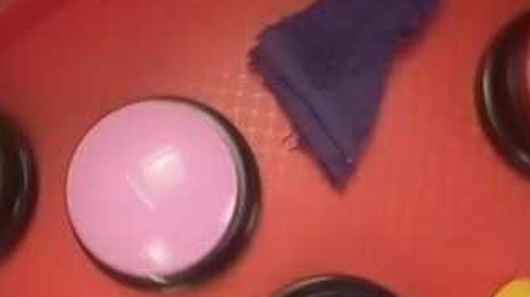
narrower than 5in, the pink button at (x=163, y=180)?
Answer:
yes
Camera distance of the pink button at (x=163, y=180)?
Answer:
around 232mm
